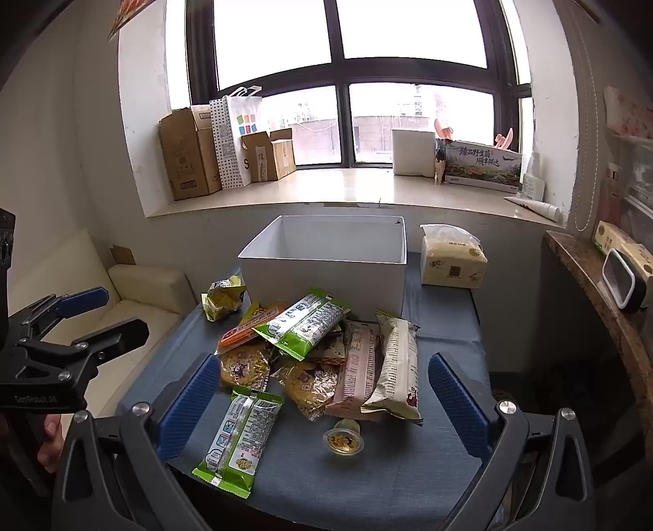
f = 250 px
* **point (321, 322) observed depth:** 0.33m
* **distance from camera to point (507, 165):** 0.63m
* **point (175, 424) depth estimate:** 0.07m
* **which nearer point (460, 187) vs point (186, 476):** point (186, 476)
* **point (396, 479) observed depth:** 0.21m
